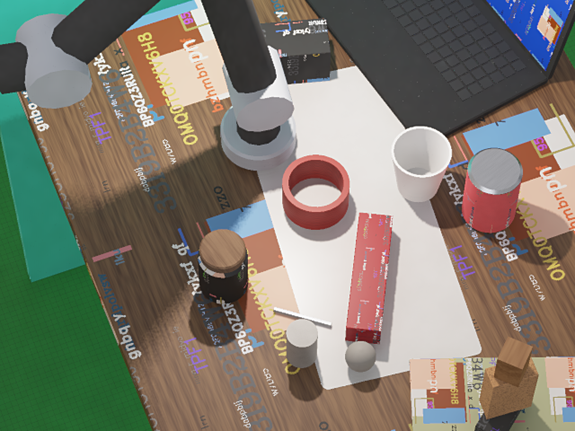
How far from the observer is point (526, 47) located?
9.935ft

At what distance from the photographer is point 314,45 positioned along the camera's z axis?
116.75 inches

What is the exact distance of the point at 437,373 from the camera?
277.0 cm

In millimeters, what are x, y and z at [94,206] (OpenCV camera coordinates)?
(-267, -13, 2911)

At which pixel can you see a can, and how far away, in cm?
(491, 189), 280.0 cm

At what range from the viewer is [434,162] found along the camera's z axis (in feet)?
9.572

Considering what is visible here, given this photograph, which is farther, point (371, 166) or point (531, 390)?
point (371, 166)

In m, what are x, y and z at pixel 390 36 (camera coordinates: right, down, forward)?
(0.149, -0.260, 3.048)

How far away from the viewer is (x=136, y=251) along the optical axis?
287.3 centimetres

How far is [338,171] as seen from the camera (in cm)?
289.1

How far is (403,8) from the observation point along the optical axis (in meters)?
3.072

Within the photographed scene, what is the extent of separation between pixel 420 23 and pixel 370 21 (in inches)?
2.88

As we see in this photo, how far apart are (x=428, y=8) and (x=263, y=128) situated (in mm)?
366

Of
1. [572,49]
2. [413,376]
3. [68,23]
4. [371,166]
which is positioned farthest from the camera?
[572,49]

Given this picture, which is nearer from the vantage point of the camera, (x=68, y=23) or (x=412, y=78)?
(x=68, y=23)

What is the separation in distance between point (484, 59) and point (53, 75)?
733 millimetres

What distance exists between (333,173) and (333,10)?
291 millimetres

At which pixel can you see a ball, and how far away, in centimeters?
(360,356), 275.0 centimeters

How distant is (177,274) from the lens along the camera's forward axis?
9.370 ft
